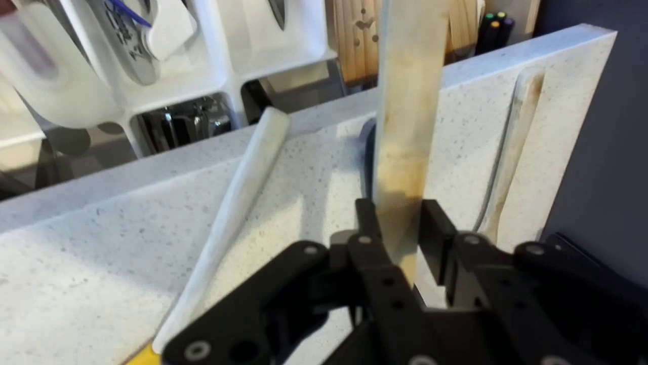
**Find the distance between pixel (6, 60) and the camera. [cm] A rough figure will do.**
26 cm, roughly.

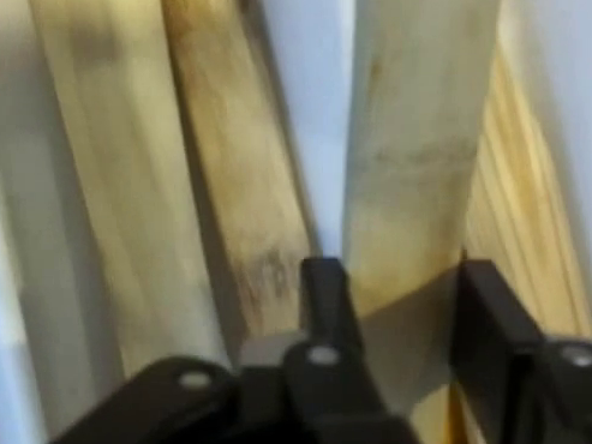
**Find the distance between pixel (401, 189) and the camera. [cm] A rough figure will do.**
16 cm, roughly.

